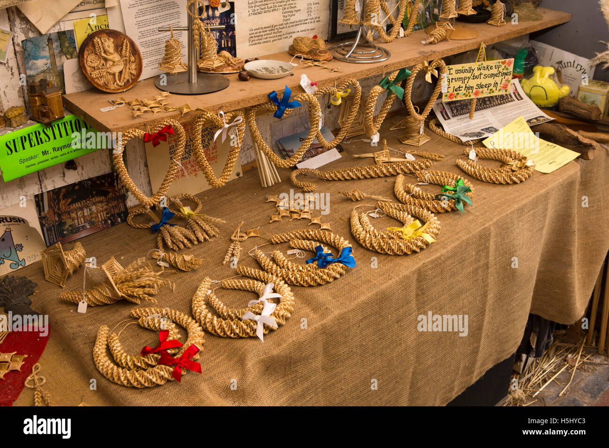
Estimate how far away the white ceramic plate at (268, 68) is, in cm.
160.0
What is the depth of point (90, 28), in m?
1.343
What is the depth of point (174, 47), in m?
1.450
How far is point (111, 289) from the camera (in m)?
1.279
